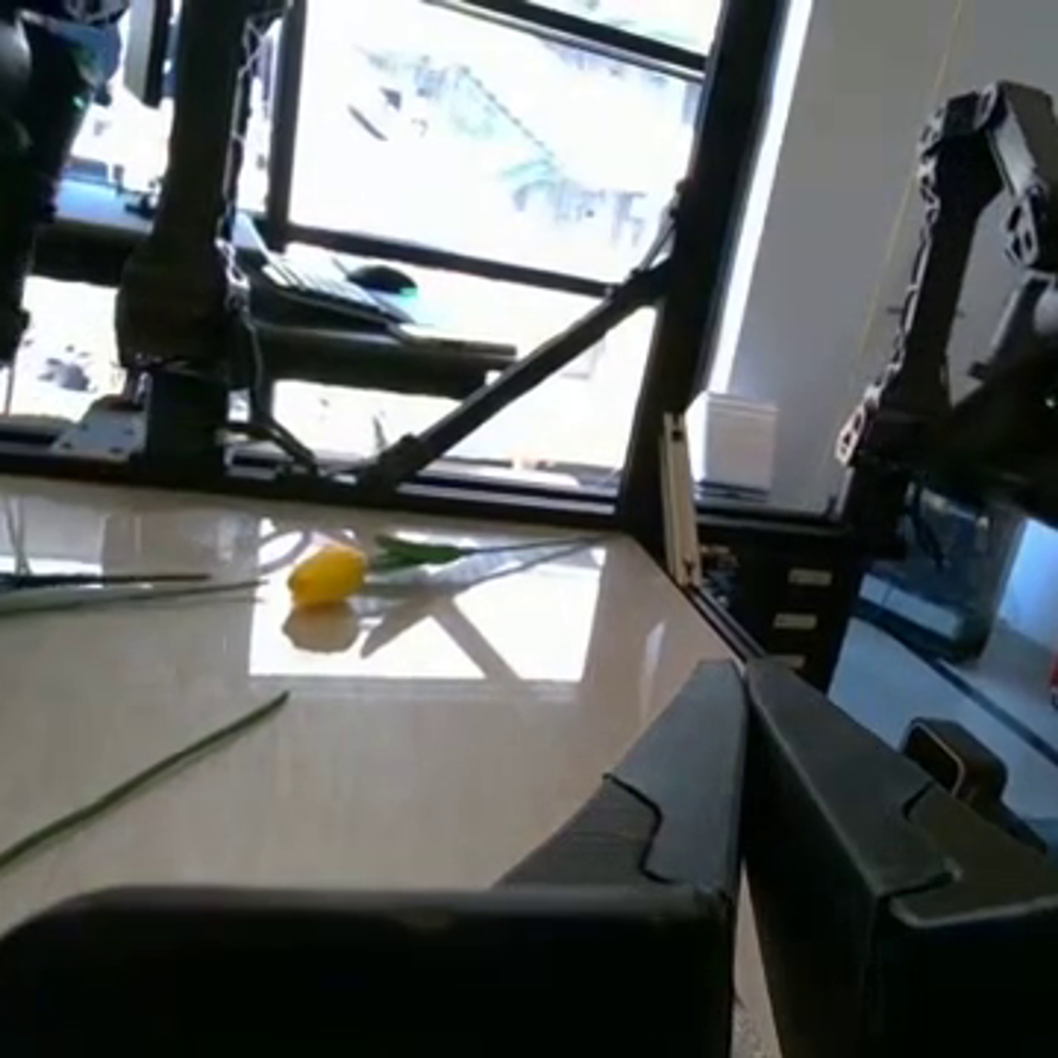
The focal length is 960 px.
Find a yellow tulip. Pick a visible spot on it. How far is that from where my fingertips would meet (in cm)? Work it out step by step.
Where the fingertips would meet: pixel (743, 706), depth ~ 11.0 cm
Yellow tulip: pixel (324, 583), depth ~ 57.7 cm
Forward = object depth - fingertip depth = 57.7 - 11.0 = 46.7 cm
Right of the fingertips ~ -21.1 cm
Down from the fingertips ~ 0.7 cm
Straight-line distance = sqrt(forward**2 + right**2 + down**2) = sqrt(46.7**2 + (-21.1)**2 + 0.7**2) = 51.3 cm
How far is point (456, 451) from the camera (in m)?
0.866
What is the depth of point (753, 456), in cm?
353.0
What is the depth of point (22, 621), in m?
0.481
